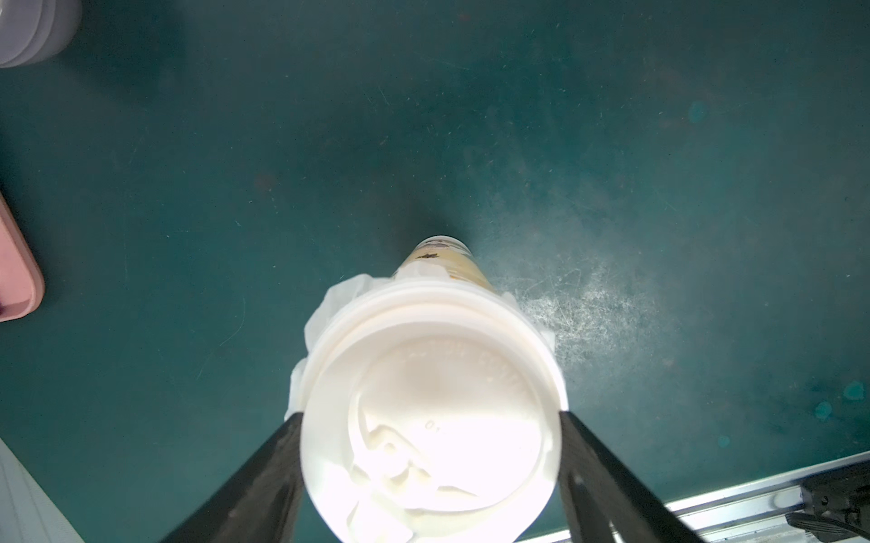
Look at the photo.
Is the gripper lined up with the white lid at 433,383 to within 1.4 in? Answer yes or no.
Yes
